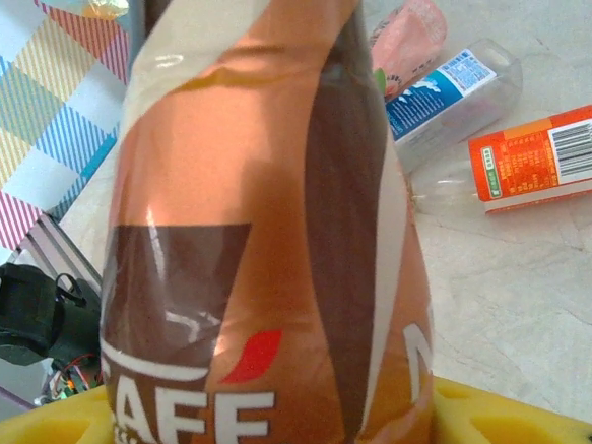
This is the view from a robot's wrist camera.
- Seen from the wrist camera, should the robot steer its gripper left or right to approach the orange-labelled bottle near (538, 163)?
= right
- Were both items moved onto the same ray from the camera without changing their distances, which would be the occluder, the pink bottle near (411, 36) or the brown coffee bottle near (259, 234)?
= the brown coffee bottle
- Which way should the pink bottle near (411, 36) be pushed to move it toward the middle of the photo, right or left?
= left
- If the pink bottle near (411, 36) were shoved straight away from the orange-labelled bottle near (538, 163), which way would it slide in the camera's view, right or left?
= left
